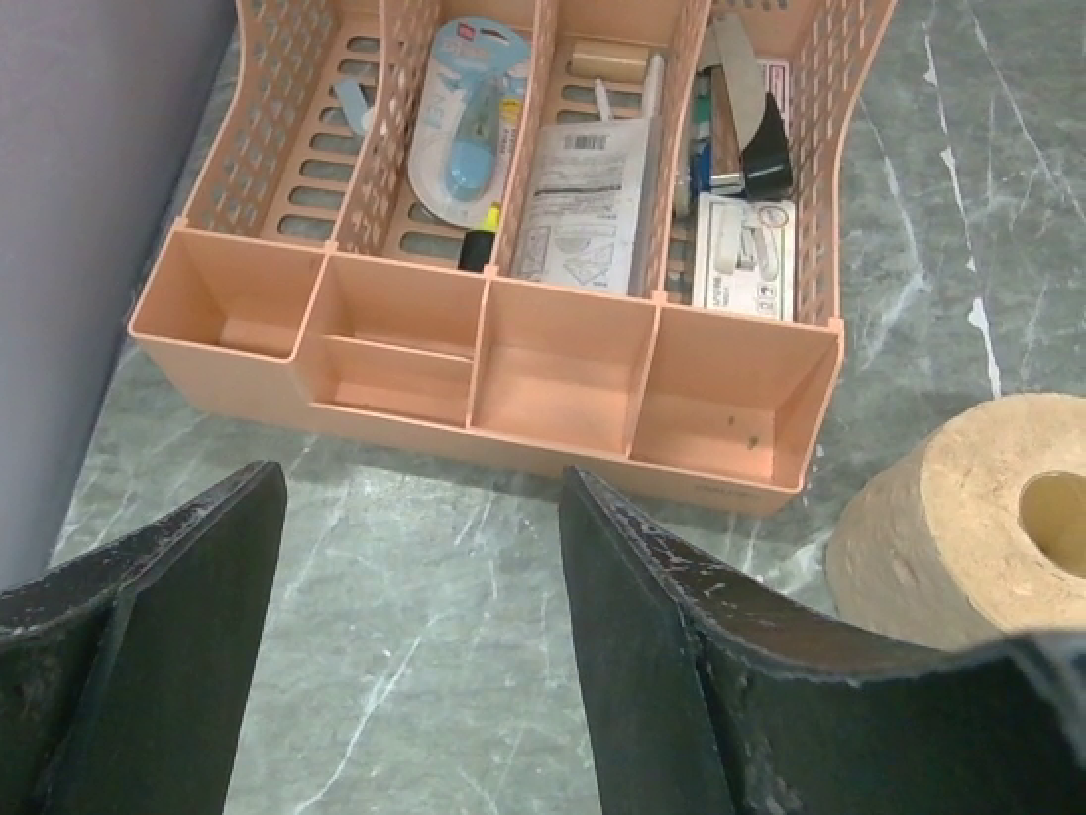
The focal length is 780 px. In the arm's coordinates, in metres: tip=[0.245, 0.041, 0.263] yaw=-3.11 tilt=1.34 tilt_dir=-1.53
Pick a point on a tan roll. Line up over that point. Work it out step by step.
Tan roll: at (956, 552)
Spot straight below the gripper: (472, 665)
Gap right in the picture: about 0.182 m
Gap up in the picture: about 0.026 m
Picture right, in the arm's axes = (cos(yaw), sin(yaw)) = (cos(-3.11), sin(-3.11)) = (-1.000, -0.032)
Picture up, in the arm's axes = (-sin(yaw), cos(yaw)) = (0.032, -1.000)
Move = gap right * picture right + gap up * picture up = 0.182 * (-1.000, -0.032) + 0.026 * (0.032, -1.000) = (-0.181, -0.032) m
Target = tip + move = (0.245, 0.041) + (-0.181, -0.032) = (0.064, 0.009) m
Length of the move = sqrt((-0.181)^2 + (-0.032)^2) = 0.184 m
Already lined up (within 0.02 m)? 0.184 >= 0.02, so no
